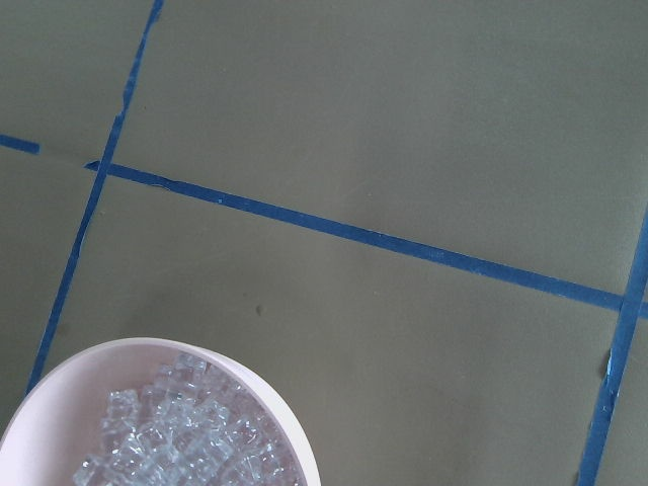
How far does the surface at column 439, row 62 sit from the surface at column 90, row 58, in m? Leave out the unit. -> 0.303
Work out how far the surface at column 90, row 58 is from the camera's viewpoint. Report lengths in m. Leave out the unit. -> 0.414
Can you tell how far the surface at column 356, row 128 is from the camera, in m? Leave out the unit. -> 0.347
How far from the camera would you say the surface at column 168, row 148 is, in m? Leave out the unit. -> 0.384
